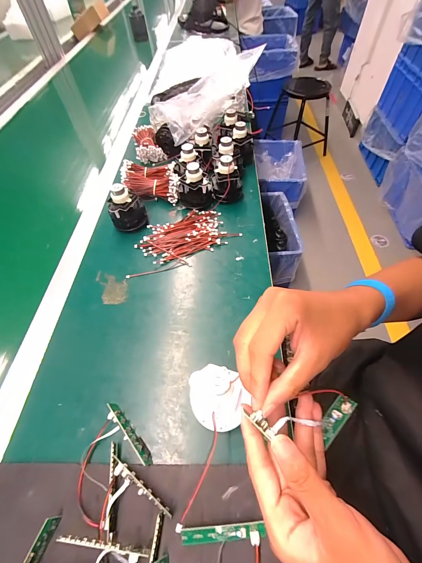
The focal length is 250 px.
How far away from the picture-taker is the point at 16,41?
1452 mm

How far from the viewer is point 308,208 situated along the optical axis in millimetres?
1511

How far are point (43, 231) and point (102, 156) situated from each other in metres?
0.63

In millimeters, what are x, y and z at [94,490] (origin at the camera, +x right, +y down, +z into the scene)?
(-125, 224, 274)

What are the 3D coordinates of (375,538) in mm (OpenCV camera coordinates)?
(99, 154, 153)

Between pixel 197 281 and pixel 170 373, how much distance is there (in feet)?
0.51

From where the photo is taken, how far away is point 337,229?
62.69 inches

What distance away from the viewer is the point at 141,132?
2.174ft

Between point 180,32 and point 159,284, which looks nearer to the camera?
point 159,284

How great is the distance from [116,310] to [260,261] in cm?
25.5

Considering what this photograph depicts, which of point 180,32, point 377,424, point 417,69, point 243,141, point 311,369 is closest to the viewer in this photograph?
point 311,369

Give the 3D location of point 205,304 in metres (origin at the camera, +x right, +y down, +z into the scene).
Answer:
(-0.008, 0.037, 0.406)

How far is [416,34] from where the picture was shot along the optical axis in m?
1.30

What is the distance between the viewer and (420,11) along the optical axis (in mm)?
1249

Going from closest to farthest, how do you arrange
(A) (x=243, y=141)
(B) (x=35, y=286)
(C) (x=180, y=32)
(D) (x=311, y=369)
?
(D) (x=311, y=369), (A) (x=243, y=141), (C) (x=180, y=32), (B) (x=35, y=286)

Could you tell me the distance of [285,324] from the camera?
193 millimetres

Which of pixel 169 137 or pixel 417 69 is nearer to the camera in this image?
pixel 169 137

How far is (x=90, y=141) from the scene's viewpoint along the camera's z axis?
144.4cm

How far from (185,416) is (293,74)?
2.35 meters

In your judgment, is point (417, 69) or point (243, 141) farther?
point (417, 69)

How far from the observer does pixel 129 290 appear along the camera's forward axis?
0.43 metres

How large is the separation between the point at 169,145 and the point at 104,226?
0.26 m

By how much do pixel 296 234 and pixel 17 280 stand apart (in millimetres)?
1764
